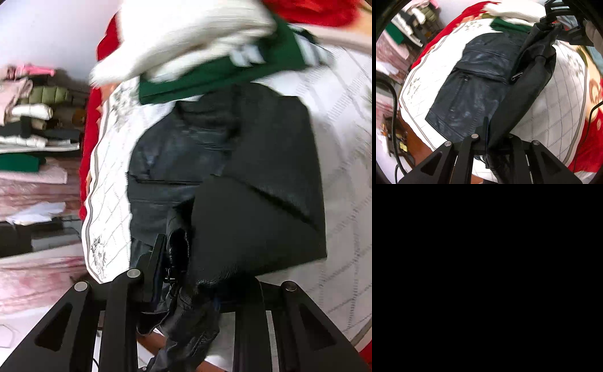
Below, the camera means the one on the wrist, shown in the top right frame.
Is it the white quilted cloth at (425, 85) or the dark navy leather jacket at (475, 85) that's closer to the camera?
=> The dark navy leather jacket
Let me know the depth of pixel (450, 70).
=> 310 mm
What's the depth to pixel (445, 89)?
=> 275 mm
